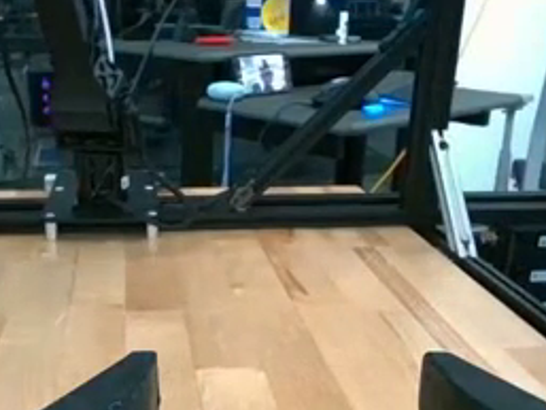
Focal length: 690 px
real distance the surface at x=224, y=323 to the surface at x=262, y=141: 2 ft
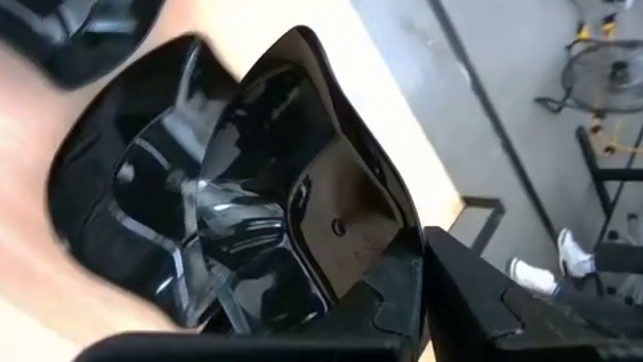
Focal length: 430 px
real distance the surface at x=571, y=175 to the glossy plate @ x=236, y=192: 9 ft
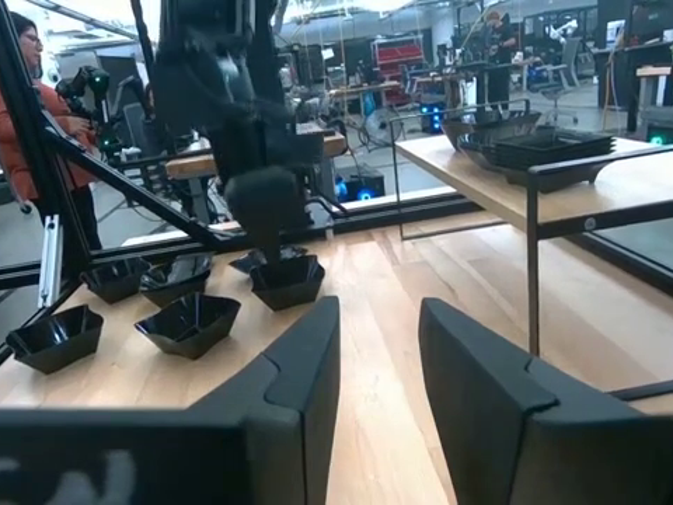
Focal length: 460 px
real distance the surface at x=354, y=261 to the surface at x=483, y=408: 2 ft
